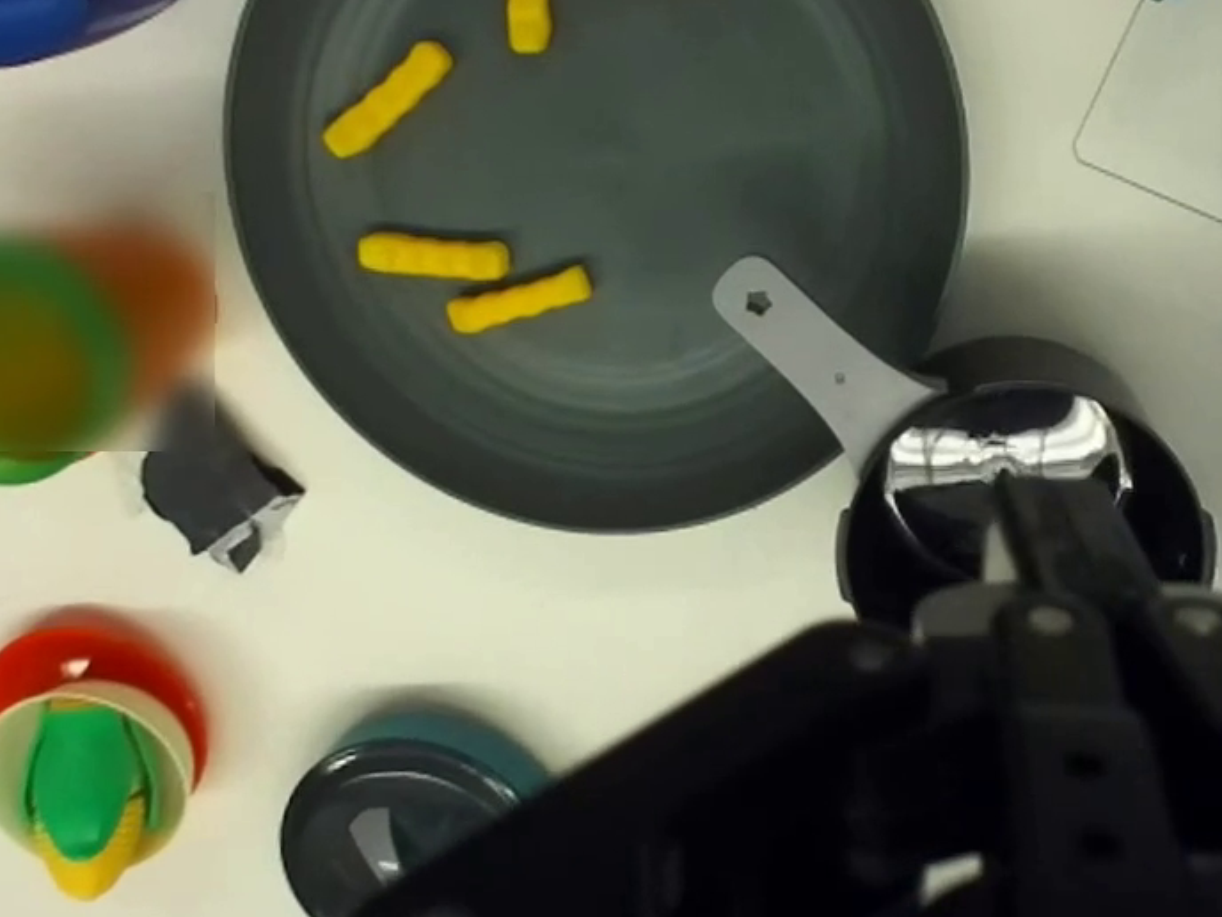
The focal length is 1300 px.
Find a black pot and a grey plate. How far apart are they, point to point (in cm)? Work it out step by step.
Black pot: pixel (1018, 366), depth ≈ 43.6 cm
Grey plate: pixel (672, 146), depth ≈ 46.2 cm
Offset in the image plane ≈ 14.2 cm
Depth offset = 46.2 - 43.6 = 2.6 cm
Straight-line distance = √(offset in the image plane² + depth offset²) = √(14.2² + 2.6²) = 14.4 cm
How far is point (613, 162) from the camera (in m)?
0.47
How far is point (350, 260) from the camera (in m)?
0.48
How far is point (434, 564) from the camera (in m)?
0.53
